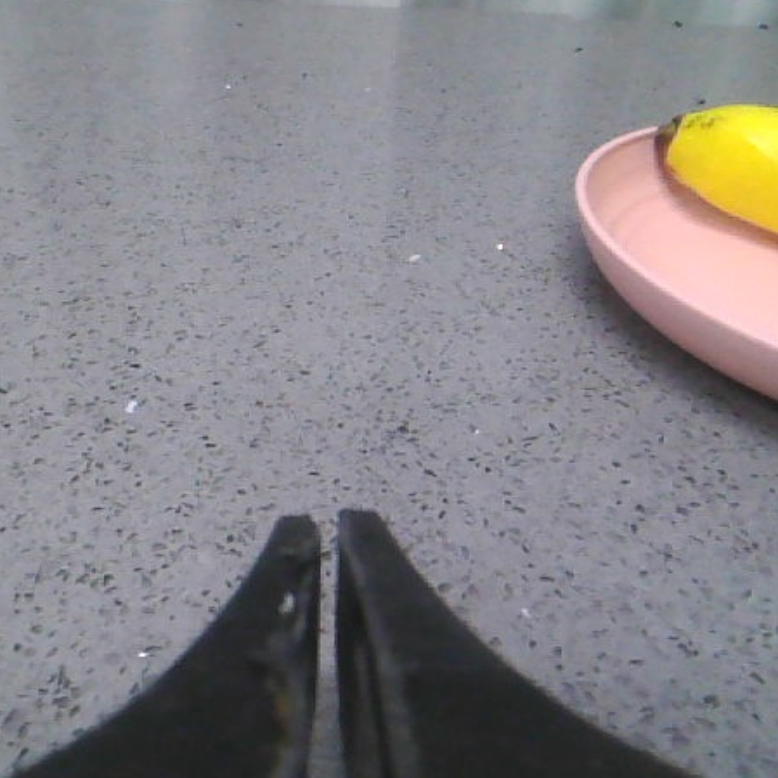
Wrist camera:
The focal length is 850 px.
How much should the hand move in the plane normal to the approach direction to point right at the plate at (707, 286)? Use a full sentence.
Centering the claw on the plate at (707, 286) means moving it 0.126 m right and 0.001 m up.

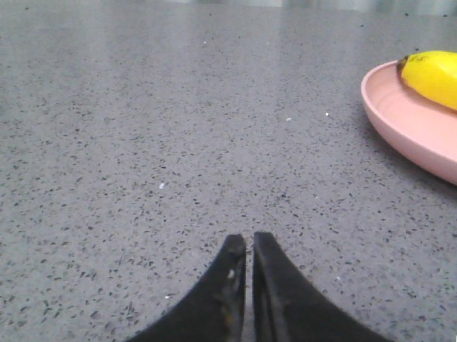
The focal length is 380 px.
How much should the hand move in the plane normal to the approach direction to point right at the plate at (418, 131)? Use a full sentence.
Centering the claw on the plate at (418, 131) means moving it 0.125 m right and 0.001 m up.

